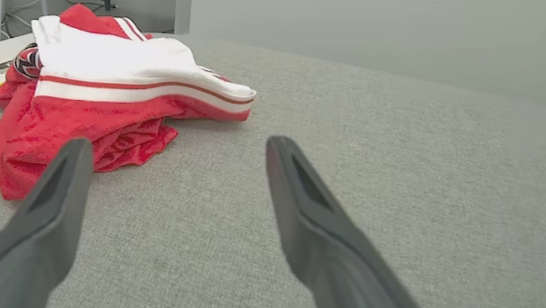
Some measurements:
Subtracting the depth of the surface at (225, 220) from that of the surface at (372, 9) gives 15.7 inches.
